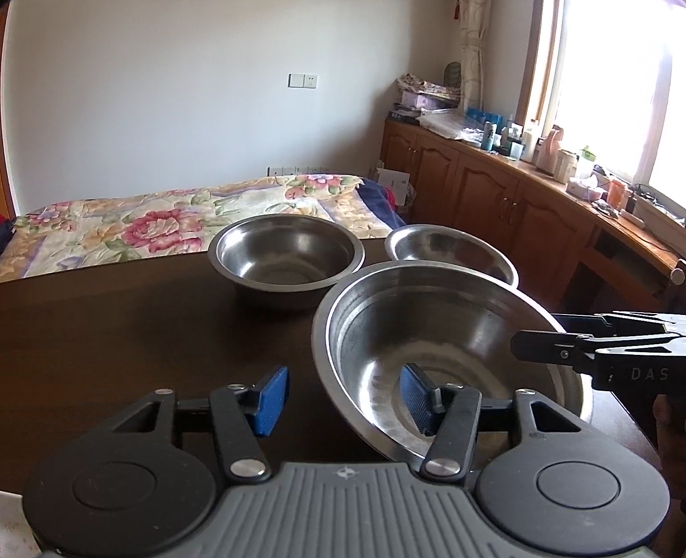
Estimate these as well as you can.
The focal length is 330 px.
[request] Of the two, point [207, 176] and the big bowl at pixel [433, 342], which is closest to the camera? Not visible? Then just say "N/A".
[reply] The big bowl at pixel [433, 342].
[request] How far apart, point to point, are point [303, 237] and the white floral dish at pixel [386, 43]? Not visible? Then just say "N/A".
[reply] N/A
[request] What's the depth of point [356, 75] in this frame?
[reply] Roughly 175.1 centimeters.
